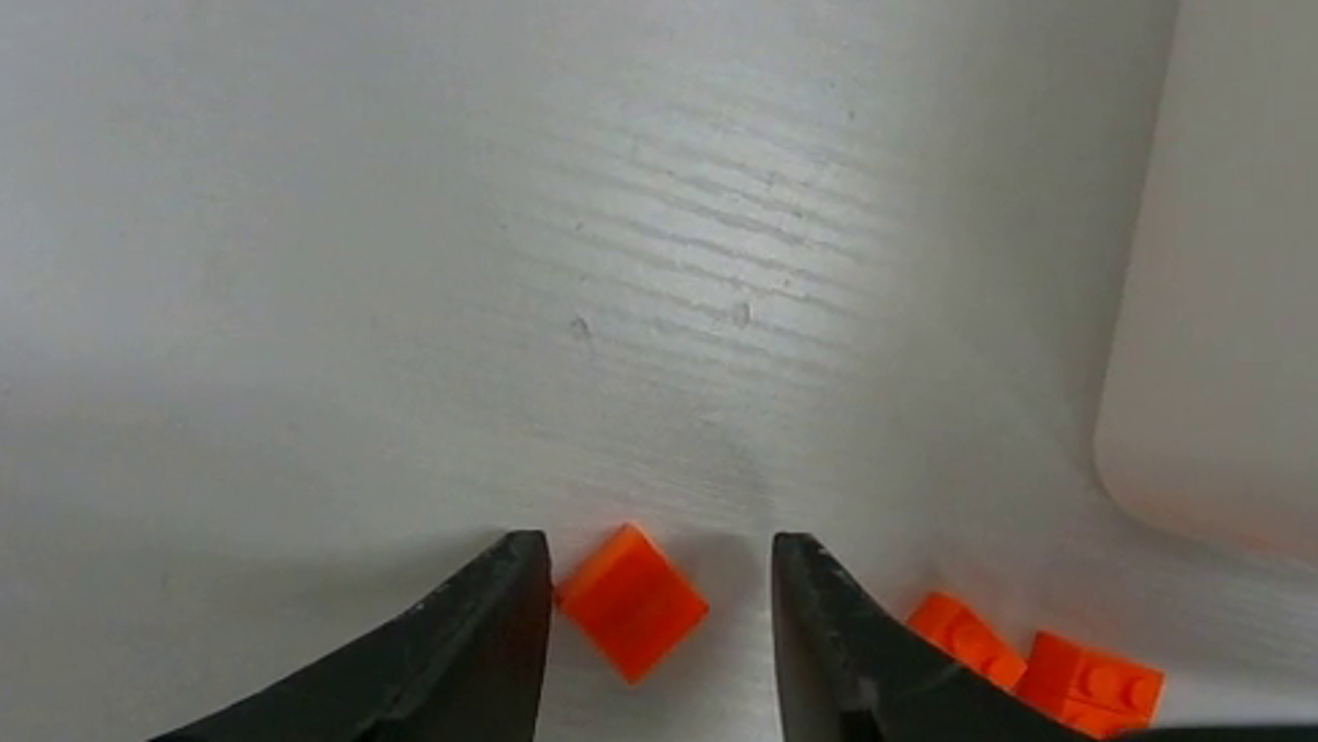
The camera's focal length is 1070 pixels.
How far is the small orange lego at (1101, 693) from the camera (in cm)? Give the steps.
Actual size ≈ 2.0 cm
Edge pixels: (1027, 667), (1152, 712)
Size in the image = sqrt((1152 - 1027)^2 + (712 - 667)^2) = 133 px
Distance = focal length * actual size / size in the image = 1070 * 2.0 / 133 = 16.1 cm
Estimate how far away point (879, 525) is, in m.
0.164
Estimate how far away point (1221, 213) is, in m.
0.145
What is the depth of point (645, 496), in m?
0.155
